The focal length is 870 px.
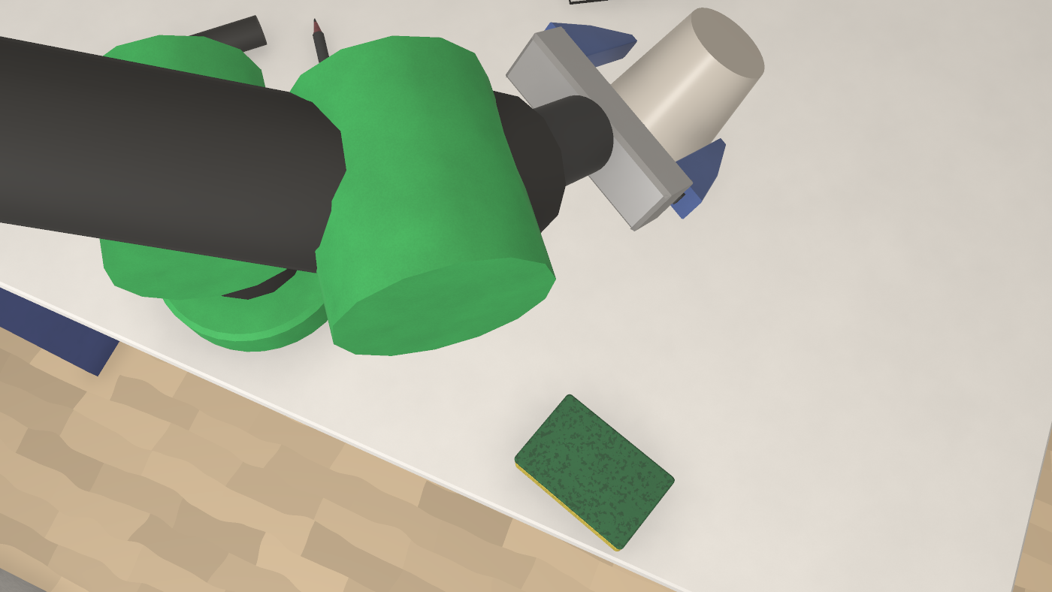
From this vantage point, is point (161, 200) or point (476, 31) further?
point (476, 31)

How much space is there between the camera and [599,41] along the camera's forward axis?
58.1cm

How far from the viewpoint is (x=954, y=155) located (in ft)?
2.241

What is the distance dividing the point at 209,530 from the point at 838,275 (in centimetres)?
118.9

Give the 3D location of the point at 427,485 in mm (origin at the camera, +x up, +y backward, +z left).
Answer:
(-324, -1479, 169)

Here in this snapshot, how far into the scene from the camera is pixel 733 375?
2.053 feet

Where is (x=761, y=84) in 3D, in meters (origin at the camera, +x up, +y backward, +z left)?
(0.173, -0.707, -0.193)

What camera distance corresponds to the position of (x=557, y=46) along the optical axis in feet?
1.755

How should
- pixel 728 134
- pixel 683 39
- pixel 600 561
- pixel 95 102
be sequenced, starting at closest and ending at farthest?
pixel 95 102 < pixel 683 39 < pixel 728 134 < pixel 600 561

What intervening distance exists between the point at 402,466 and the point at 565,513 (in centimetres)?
12.1

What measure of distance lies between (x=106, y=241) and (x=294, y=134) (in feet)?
0.528

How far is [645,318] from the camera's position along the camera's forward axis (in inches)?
25.25

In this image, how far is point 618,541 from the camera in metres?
0.561

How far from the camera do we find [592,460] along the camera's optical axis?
57.9 cm

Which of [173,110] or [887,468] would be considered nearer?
[173,110]

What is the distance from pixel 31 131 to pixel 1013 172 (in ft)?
2.191

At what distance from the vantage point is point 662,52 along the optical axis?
0.590 m
